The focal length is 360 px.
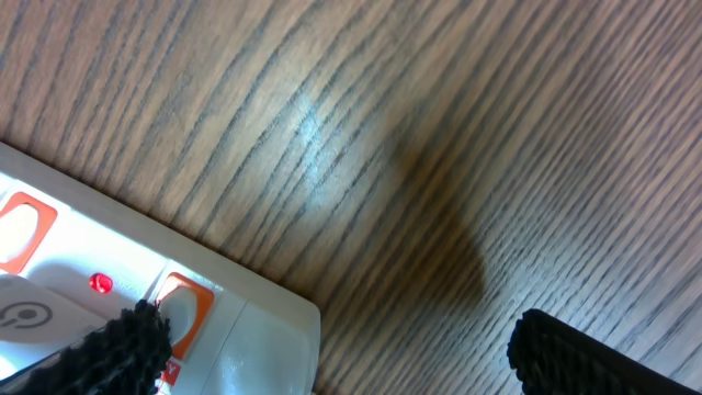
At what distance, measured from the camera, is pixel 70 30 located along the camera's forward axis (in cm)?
11.8

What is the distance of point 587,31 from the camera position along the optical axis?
0.101 metres

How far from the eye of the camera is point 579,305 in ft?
0.364

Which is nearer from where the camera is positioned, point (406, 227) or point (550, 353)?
point (550, 353)

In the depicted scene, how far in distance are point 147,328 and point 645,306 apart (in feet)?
0.465

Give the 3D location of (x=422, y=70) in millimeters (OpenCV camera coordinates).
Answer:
(23, -37, 107)

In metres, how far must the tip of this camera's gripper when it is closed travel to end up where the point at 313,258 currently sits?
0.030

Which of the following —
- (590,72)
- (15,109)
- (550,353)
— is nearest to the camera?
(550,353)

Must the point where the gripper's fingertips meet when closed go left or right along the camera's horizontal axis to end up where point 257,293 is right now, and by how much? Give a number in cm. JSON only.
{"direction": "left", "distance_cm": 2.7}

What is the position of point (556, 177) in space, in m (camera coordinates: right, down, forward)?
(0.063, -0.006, 0.107)

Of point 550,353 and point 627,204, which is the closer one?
point 550,353

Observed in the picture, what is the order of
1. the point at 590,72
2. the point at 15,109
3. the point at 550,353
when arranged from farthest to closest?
the point at 15,109
the point at 590,72
the point at 550,353

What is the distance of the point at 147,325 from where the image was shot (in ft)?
0.273

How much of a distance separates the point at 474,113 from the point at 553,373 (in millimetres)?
71

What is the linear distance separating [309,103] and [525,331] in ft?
0.292

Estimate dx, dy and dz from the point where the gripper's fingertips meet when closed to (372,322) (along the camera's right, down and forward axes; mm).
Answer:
(8, 8, 24)

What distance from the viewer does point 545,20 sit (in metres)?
0.102

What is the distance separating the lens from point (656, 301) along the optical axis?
10.8 cm

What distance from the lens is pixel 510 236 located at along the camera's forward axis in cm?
11.1

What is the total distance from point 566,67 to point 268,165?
94 mm

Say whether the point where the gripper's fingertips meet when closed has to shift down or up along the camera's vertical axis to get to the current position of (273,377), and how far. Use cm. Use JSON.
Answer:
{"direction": "down", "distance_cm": 1.7}

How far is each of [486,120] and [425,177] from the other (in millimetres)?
25

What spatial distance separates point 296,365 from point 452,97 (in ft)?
0.299

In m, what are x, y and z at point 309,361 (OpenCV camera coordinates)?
(-0.011, 0.049, 0.104)

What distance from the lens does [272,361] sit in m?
0.101

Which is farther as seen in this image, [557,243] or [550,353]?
[557,243]

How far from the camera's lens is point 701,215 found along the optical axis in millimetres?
104
